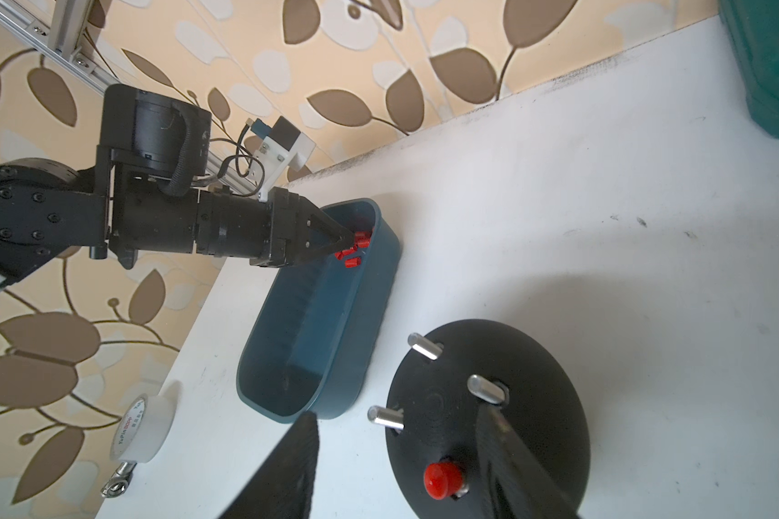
**How far off is the blue tray at pixel [308, 350] from the hand's fingertips?**
339 mm

